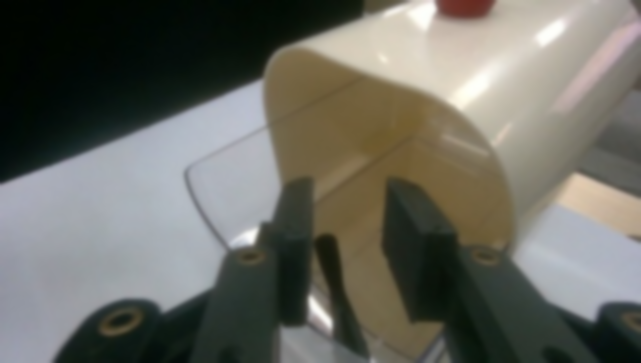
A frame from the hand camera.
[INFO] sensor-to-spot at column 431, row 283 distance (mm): 77
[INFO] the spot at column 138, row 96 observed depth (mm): 708
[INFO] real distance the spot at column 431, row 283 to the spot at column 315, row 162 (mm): 142
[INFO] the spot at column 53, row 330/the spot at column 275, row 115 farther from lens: spot at column 53, row 330
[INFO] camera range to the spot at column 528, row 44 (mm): 104
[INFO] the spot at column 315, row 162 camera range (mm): 211
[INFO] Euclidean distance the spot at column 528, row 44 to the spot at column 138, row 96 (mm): 772
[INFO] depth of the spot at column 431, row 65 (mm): 103
